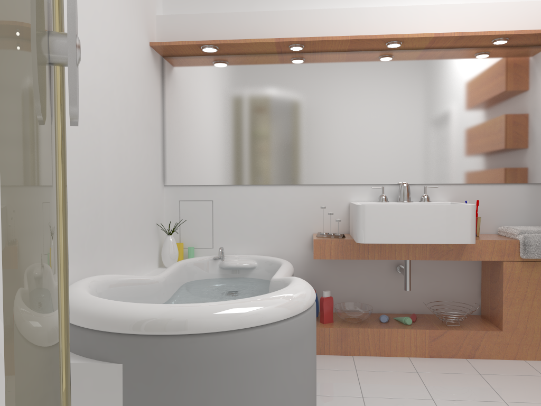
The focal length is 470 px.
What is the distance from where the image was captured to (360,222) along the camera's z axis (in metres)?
2.63

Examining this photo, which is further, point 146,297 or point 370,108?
point 370,108

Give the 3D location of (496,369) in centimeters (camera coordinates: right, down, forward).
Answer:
(127, 93, 262)

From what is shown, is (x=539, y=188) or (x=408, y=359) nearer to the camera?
(x=408, y=359)

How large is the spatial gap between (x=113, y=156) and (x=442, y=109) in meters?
2.09

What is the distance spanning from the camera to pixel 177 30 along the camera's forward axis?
309 cm

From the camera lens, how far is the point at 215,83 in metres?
3.21

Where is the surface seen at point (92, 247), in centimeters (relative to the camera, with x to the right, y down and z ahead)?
(-83, 21, 220)

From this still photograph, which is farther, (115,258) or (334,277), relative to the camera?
(334,277)

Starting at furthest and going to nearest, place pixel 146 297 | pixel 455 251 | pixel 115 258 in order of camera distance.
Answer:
pixel 455 251
pixel 115 258
pixel 146 297

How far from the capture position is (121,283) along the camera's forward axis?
2.12 metres

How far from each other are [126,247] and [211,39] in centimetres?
146

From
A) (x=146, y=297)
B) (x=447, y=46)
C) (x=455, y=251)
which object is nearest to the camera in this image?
(x=146, y=297)

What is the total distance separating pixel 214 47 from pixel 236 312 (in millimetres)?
2038

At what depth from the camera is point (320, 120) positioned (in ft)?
10.4

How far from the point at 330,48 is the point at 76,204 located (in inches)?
74.3

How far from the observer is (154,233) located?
305 centimetres

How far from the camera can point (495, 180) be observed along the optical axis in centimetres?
307

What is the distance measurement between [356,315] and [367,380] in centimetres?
47

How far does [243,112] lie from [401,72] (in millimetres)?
1085

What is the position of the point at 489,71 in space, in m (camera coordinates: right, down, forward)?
(1.43, -0.86, 3.05)

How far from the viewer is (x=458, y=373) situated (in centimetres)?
257

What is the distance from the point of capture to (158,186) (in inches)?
124
